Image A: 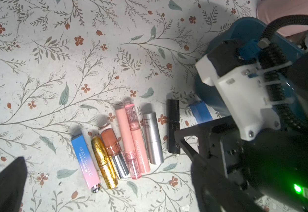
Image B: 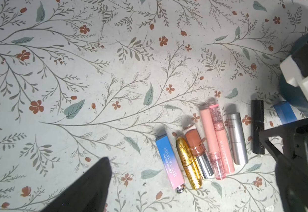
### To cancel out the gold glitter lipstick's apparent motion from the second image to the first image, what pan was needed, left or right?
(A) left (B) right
(A)

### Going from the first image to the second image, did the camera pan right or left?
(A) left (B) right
(A)

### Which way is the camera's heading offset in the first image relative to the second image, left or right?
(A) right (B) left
(A)

